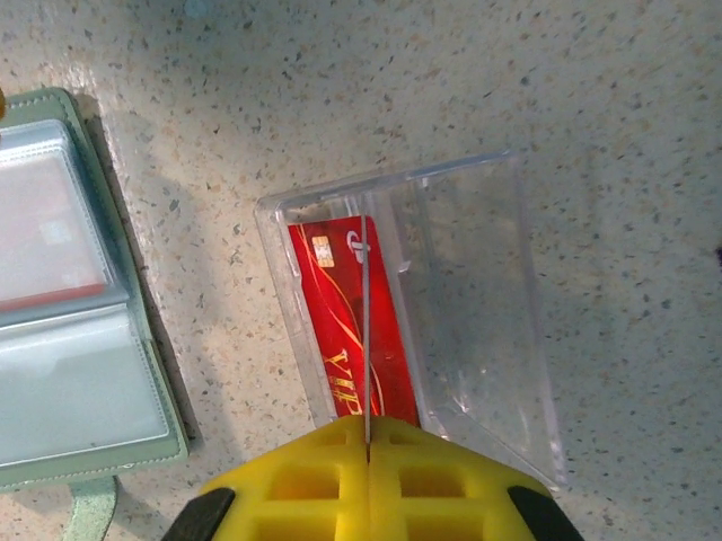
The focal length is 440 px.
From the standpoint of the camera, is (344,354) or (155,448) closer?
(344,354)

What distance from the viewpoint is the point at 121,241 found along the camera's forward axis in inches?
6.95

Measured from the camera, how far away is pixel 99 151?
0.170 metres

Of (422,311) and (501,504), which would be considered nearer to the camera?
(501,504)

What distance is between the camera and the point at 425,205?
175 millimetres

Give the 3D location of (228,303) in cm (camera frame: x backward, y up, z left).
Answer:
(-18.4, -1.2, 5.6)

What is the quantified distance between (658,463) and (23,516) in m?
0.300

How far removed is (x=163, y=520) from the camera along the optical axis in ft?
0.687

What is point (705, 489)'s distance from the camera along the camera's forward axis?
205 mm

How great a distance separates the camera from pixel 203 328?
7.36 inches

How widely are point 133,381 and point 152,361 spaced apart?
1.3cm

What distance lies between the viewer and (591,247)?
178 mm

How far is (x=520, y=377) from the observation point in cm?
19.2

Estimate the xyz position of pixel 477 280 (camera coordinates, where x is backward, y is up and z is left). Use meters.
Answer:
(-0.182, -0.002, -0.047)

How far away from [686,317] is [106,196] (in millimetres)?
243

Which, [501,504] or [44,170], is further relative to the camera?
[44,170]

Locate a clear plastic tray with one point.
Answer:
[474,293]

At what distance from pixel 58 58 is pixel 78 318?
3.92 inches
